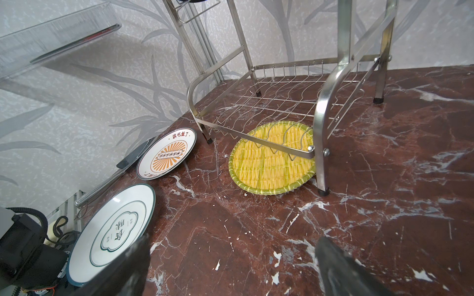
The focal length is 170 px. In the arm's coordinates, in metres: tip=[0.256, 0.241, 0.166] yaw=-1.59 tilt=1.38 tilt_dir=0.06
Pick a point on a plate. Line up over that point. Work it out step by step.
Plate: at (119, 222)
Going straight down, the gripper lands: below the picture
Error right in the picture ≈ -0.334 m
Error up in the picture ≈ 0.163 m
Picture right, in the arm's axes = (cos(yaw), sin(yaw)) = (cos(-1.59), sin(-1.59)) = (-0.019, -1.000)
Picture up, in the arm's axes = (-sin(yaw), cos(yaw)) = (1.000, -0.019)
Move = error right * picture right + error up * picture up = -0.334 * (-0.019, -1.000) + 0.163 * (1.000, -0.019) = (0.169, 0.331) m
Goal = tip + move = (0.256, 0.241) + (0.169, 0.331) = (0.425, 0.572) m
Length of the move = sqrt(0.169^2 + 0.331^2) = 0.372 m
Lined up before the move (within 0.02 m)? 0.372 >= 0.02, so no
